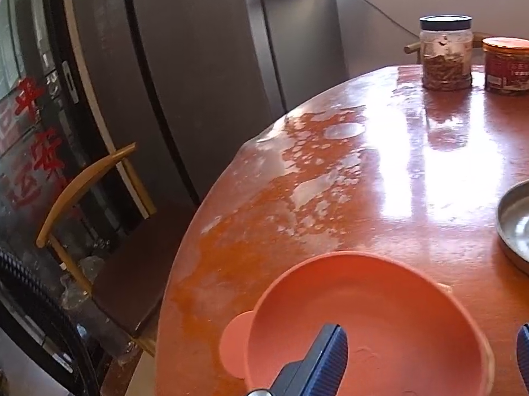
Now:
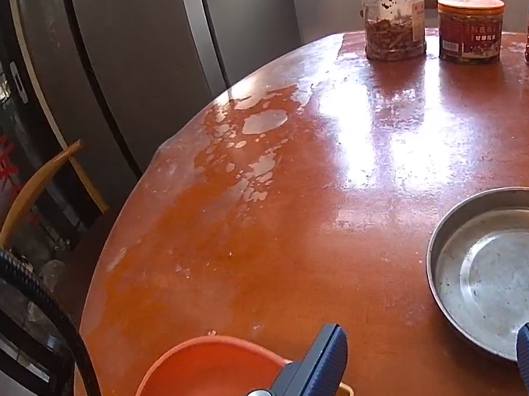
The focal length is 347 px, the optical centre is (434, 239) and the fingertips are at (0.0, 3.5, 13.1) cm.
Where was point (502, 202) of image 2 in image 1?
out of view
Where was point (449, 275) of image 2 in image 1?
[507, 234]
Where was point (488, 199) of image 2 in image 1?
out of view
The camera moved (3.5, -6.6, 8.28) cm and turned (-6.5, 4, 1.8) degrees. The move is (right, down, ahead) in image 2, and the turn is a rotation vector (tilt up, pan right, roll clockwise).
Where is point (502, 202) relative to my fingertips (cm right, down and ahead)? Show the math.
Same point in image 1: out of view, so can't triangulate
Estimated depth: about 25.5 cm
Right of the camera = (x - centre x) * depth / focal length = (502 - 434) * 25.5 / 347 = 5.0 cm
Down from the camera = (y - centre y) * depth / focal length = (202 - 239) * 25.5 / 347 = -2.7 cm
From the fingertips = (right, down, depth) - fingertips = (5.0, -2.7, 25.5) - (0.0, 3.5, 13.1) = (5.0, -6.2, 12.4) cm
Between the fingers? no
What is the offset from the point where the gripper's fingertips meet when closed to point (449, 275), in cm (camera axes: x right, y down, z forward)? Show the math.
Same point in image 1: (507, 234)
Lens distortion: small
Without the rotation = (507, 234) rotated by (6.5, -4, -1.8) degrees = (482, 193)
Shift in y = 193 - 275 = -82 px
Pixels from centre = 193 - 239 = -46 px
Depth = (focal length * move down - pixels from centre * move ahead) / shift = (347 * (-6.6) - (-46) * 8.28) / (-82) = (-2290.2 - (-380.88)) / (-82) = -1909.32 / (-82) = 23.3 cm
Right of the camera = (x - centre x) * depth / focal length = (449 - 434) * 23.3 / 347 = 1.0 cm
Down from the camera = (y - centre y) * depth / focal length = (275 - 239) * 23.3 / 347 = 2.4 cm
From the fingertips = (right, down, depth) - fingertips = (1.0, 2.4, 23.3) - (0.0, 3.5, 13.1) = (1.0, -1.1, 10.2) cm
Between the fingers? no
